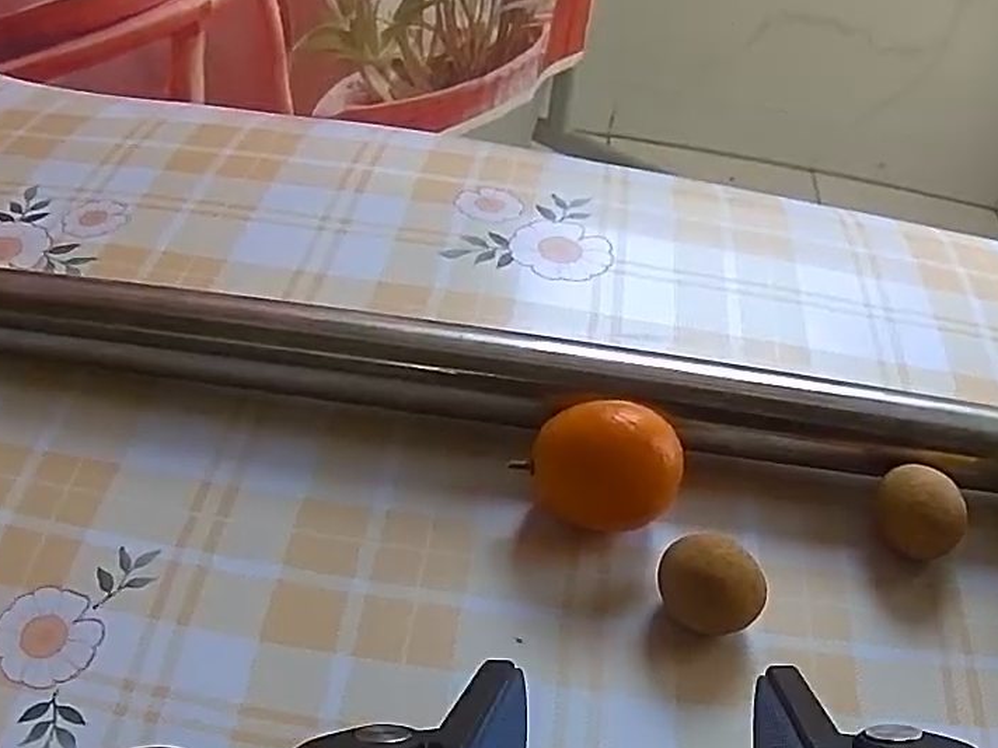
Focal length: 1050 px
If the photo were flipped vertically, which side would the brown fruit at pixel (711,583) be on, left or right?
right
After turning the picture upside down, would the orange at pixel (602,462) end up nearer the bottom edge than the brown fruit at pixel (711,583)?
yes
